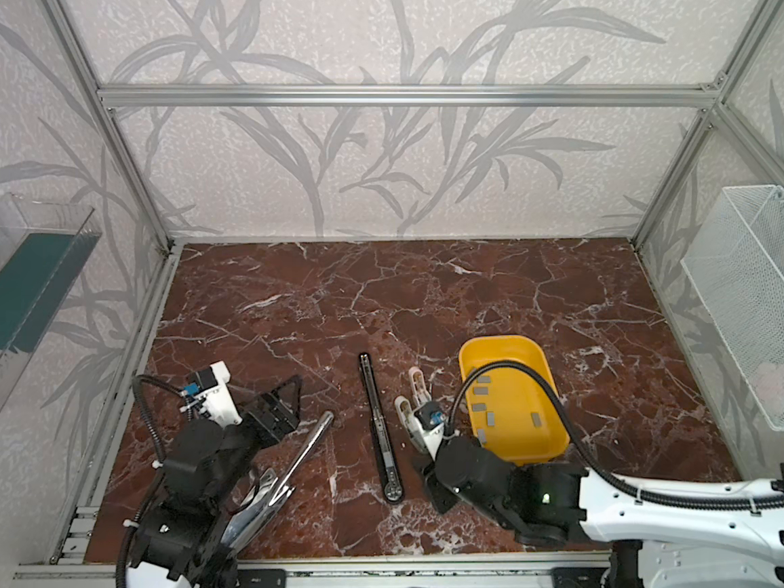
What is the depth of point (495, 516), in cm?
59.9
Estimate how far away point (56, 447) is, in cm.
87.9
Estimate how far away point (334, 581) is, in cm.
78.1
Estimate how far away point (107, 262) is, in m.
1.05
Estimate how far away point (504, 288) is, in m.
1.15
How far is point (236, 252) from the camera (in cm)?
122.3
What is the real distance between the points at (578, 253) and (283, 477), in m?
0.85
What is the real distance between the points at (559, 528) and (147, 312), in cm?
97.3
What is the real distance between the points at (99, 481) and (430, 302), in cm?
72.4
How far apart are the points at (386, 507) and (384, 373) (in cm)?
25.5
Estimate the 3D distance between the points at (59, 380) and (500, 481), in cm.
77.7
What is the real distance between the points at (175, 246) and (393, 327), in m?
0.60
